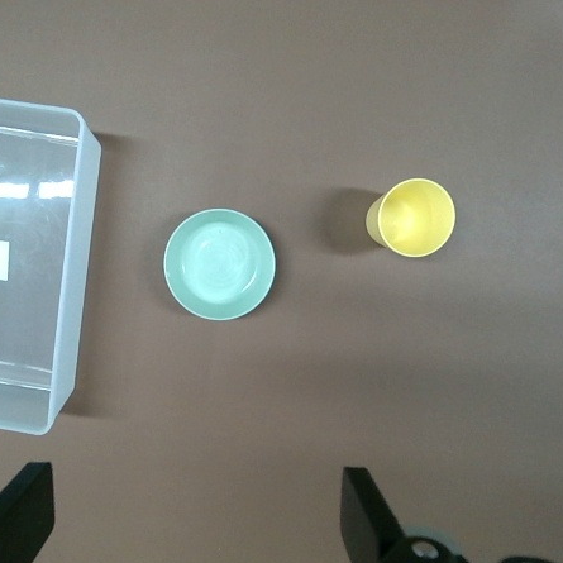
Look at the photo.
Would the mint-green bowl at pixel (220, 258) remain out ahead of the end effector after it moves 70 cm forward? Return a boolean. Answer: False
